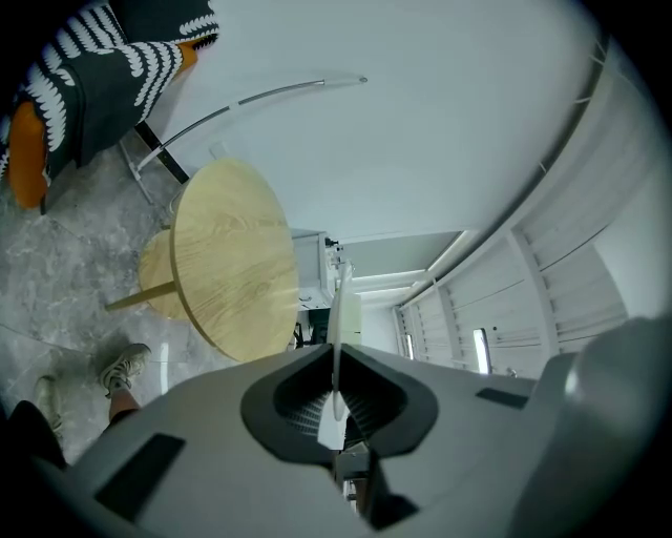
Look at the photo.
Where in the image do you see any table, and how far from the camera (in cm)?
(x=230, y=262), 29 cm
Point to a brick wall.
I can't spot any brick wall.
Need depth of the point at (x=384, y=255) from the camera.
210 cm, roughly.
